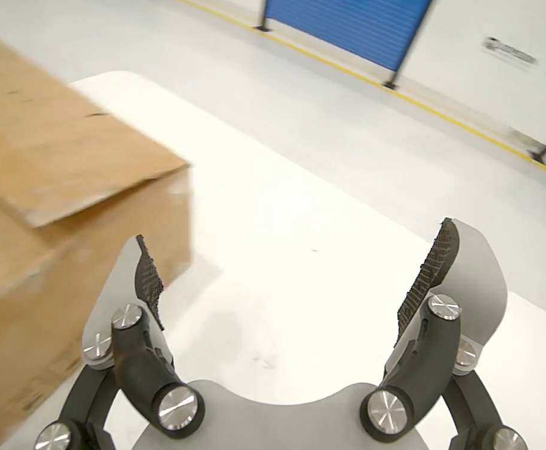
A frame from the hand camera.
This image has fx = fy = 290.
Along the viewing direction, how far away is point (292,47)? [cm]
253 cm
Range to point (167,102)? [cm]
58 cm
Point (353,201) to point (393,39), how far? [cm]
243 cm
